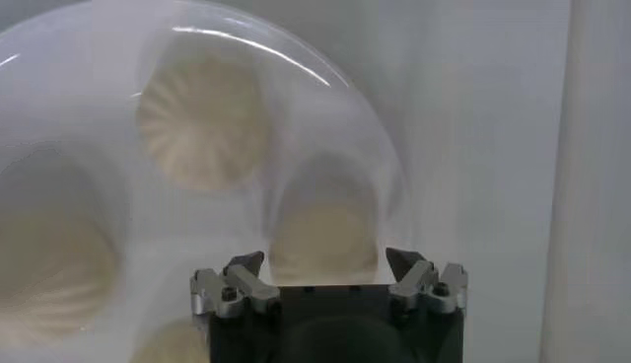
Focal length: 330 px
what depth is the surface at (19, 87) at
roughly 18.5 cm
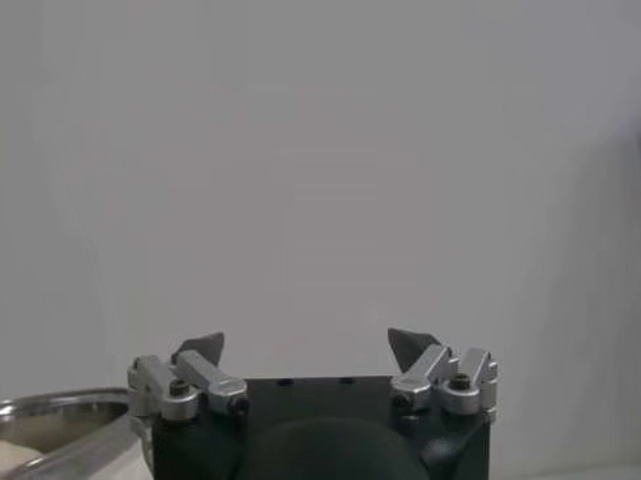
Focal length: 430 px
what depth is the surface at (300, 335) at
roughly 58.1 cm
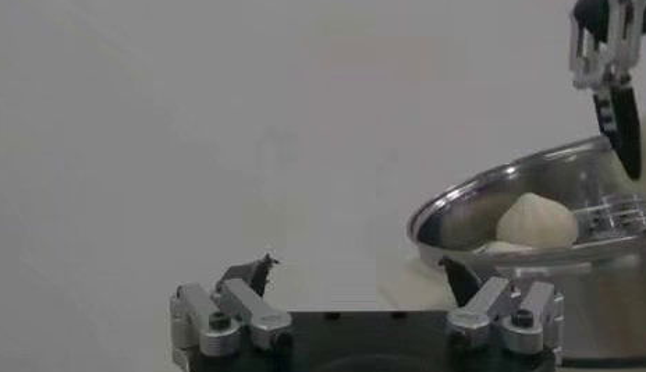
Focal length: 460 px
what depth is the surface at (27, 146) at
roughly 59.4 cm
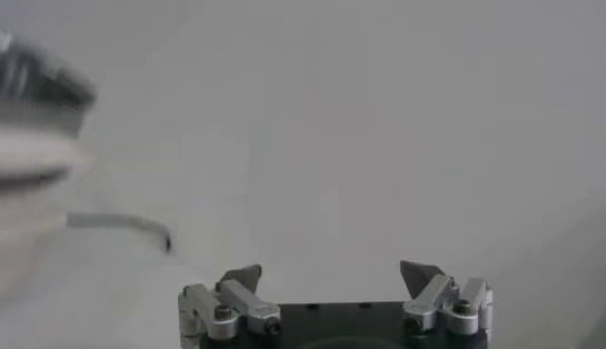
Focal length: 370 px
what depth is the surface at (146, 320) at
roughly 46.2 cm
